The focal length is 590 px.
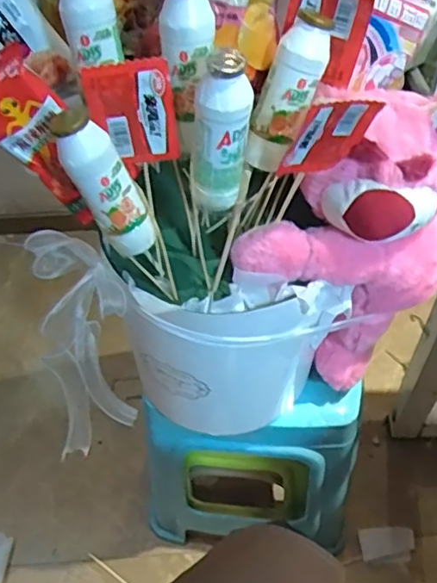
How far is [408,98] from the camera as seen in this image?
468mm

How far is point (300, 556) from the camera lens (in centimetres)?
49.5

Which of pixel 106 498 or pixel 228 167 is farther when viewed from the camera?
pixel 106 498

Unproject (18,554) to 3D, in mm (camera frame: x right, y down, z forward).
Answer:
(-352, 462, 1012)

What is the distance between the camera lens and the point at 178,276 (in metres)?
0.52

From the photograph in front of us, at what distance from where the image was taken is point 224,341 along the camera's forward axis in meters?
0.54

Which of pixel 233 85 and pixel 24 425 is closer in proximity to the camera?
pixel 233 85

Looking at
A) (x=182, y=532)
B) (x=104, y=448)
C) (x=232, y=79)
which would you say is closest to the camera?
(x=232, y=79)

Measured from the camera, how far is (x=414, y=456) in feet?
3.64

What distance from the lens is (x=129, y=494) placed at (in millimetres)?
1053

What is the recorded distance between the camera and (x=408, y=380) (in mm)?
987

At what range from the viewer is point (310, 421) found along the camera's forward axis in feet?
2.29

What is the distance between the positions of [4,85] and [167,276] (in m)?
0.19

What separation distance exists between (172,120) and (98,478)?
2.565ft

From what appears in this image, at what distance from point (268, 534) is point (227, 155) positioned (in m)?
0.32

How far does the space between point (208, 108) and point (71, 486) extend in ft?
2.78

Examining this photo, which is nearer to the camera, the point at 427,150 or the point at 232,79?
the point at 232,79

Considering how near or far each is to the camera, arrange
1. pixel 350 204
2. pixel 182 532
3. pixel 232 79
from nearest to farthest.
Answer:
pixel 232 79 < pixel 350 204 < pixel 182 532

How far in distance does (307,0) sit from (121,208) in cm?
20.8

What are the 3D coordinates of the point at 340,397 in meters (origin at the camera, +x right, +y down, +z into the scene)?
(0.149, 0.129, 0.712)

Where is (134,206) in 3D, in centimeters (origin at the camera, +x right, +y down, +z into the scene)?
(-5.9, -6.0, 42.1)

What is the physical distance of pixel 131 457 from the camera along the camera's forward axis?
1.12 meters

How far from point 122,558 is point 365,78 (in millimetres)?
869
